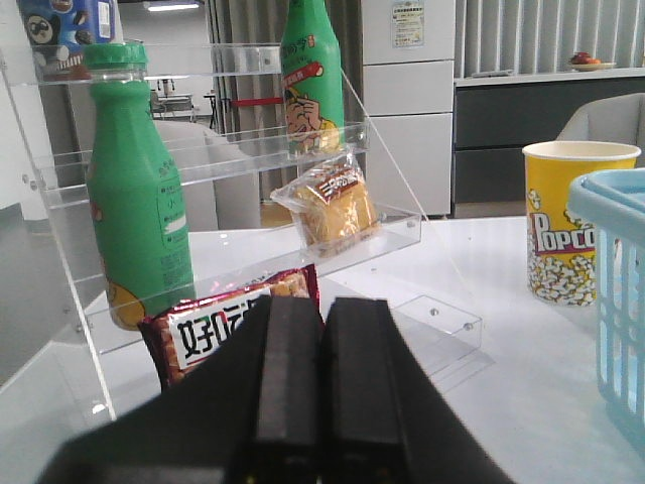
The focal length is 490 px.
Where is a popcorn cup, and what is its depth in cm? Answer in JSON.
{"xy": [560, 237], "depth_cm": 55.9}
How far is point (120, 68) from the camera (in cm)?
33.4
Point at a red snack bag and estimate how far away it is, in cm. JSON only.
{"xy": [188, 332], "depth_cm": 34.2}
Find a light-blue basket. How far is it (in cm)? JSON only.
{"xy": [608, 197], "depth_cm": 33.8}
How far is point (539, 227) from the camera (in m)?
0.575
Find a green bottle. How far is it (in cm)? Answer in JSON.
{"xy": [133, 175], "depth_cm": 34.7}
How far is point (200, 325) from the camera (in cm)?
34.7
